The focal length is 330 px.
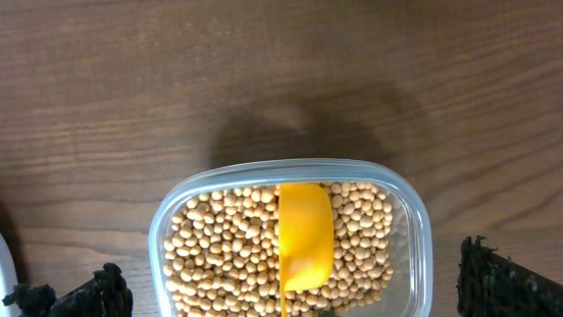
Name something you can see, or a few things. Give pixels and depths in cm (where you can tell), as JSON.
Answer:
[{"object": "yellow scoop", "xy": [304, 234], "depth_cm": 19.4}, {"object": "clear tub", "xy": [412, 239]}, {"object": "beans", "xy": [223, 260], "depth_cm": 20.0}]

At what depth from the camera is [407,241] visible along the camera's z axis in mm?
197

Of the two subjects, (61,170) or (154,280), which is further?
(61,170)

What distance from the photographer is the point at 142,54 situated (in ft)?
0.814

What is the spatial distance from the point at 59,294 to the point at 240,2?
28.1 centimetres

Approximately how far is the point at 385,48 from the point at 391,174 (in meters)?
0.107

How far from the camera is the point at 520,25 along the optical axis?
0.235 metres

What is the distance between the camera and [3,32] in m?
0.250

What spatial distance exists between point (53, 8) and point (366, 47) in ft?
0.766

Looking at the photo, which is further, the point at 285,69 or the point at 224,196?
the point at 285,69

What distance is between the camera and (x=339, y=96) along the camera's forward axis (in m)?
0.246

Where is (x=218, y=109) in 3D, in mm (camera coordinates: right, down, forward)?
(-47, -37, 251)

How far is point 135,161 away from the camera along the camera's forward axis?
0.259 metres

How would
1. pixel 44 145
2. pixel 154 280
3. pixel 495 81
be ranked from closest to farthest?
pixel 154 280 → pixel 495 81 → pixel 44 145

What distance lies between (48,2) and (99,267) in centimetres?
21.0

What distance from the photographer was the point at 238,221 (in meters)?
0.199

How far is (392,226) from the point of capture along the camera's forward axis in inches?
8.36

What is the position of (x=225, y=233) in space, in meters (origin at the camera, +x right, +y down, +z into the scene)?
(-0.033, 0.046, 0.199)
